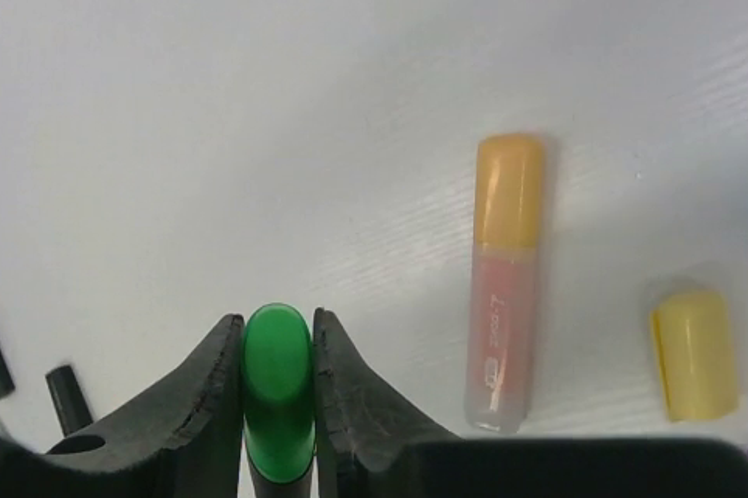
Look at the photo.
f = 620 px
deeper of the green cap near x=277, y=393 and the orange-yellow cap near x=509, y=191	the orange-yellow cap
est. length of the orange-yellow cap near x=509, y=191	4.2cm
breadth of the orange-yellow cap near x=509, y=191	2.5cm
